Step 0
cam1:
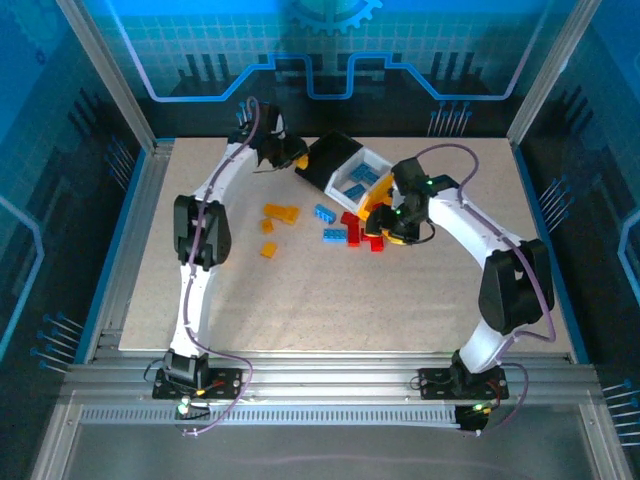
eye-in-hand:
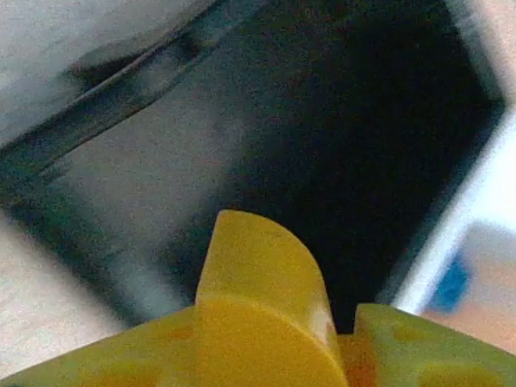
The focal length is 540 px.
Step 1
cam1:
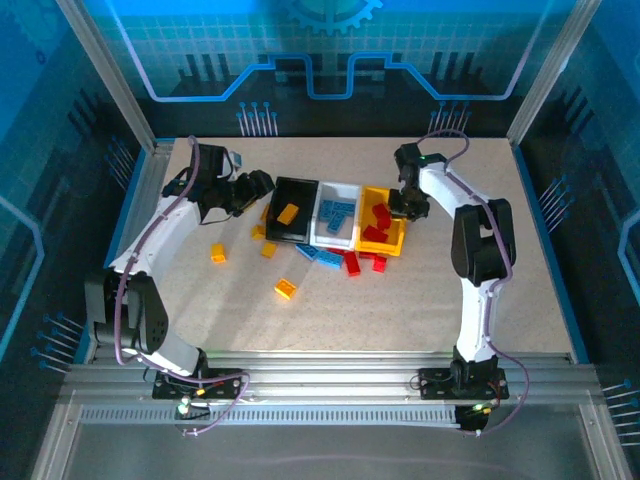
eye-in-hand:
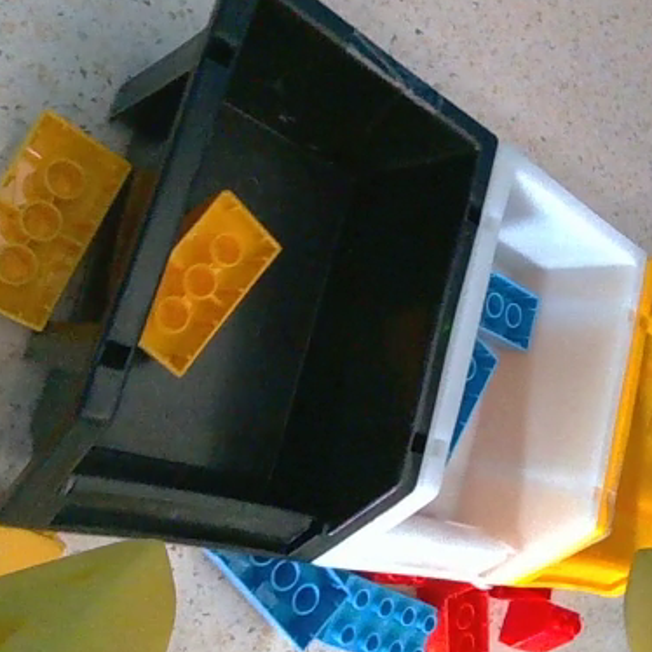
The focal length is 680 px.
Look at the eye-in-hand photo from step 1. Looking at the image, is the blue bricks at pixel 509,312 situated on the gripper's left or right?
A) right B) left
A)
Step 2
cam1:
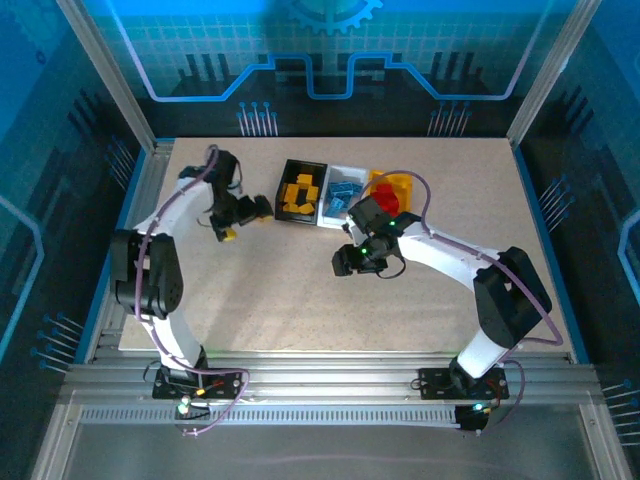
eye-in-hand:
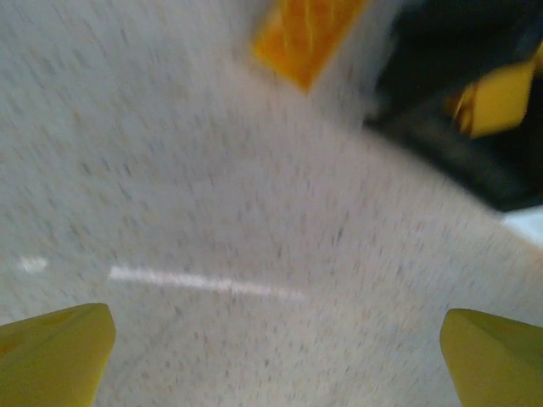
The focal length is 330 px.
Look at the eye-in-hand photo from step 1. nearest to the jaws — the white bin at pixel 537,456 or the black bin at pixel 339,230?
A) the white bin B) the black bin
B)
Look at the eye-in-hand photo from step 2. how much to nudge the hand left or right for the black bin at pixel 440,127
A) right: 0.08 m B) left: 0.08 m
A)
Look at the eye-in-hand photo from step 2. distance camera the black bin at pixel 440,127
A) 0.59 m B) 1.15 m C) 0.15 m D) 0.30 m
C)
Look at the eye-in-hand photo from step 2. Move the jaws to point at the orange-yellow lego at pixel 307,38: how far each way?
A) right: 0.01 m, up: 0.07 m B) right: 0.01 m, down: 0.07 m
A)
